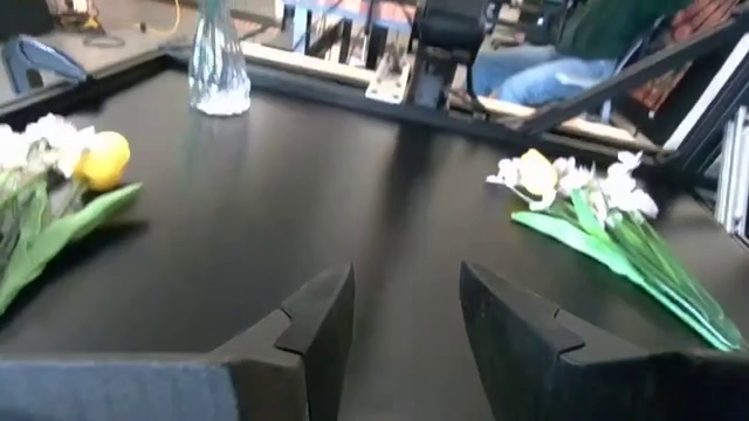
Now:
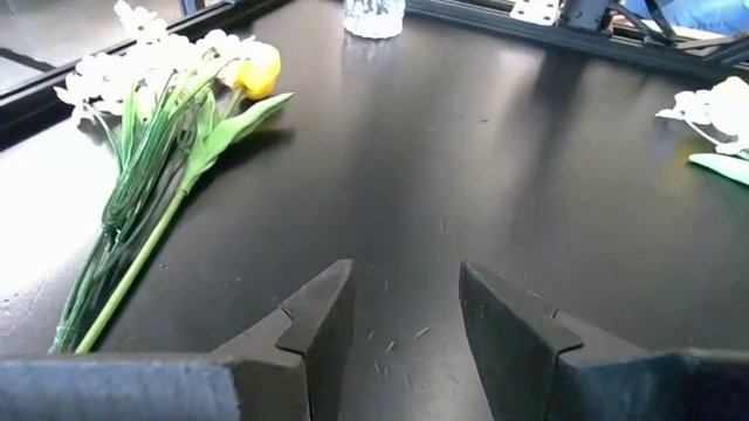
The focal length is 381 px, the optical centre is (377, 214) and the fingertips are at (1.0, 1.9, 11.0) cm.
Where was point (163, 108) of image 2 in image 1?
out of view
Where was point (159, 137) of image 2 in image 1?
out of view
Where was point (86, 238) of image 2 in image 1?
out of view
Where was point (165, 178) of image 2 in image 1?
out of view
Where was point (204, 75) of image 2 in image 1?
[29, 171]
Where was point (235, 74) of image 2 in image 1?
[74, 165]
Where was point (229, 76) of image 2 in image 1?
[67, 167]
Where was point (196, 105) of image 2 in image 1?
[19, 205]
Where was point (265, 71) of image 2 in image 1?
[110, 160]
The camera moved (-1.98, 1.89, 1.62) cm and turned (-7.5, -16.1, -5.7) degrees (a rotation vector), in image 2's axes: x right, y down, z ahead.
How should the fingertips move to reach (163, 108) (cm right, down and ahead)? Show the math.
Match in image 1: out of view, so can't triangulate
Estimated depth ~ 24.5 cm
Right of the camera ~ -13.9 cm
Down from the camera ~ -6.9 cm
Offset = (right, down, depth) - fingertips = (-13.9, -6.9, 24.5) - (1.0, 1.9, 11.0) = (-14.9, -8.8, 13.5) cm
If I closed now, would that point be between the fingertips? no
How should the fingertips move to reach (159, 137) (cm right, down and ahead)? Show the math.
Match in image 1: out of view, so can't triangulate
Estimated depth ~ 23.7 cm
Right of the camera = (x - centre x) * depth / focal length = (159 - 377) * 23.7 / 381 = -13.6 cm
Down from the camera = (y - centre y) * depth / focal length = (137 - 214) * 23.7 / 381 = -4.8 cm
Offset = (right, down, depth) - fingertips = (-13.6, -4.8, 23.7) - (1.0, 1.9, 11.0) = (-14.6, -6.7, 12.7) cm
If I closed now, would that point be between the fingertips? no
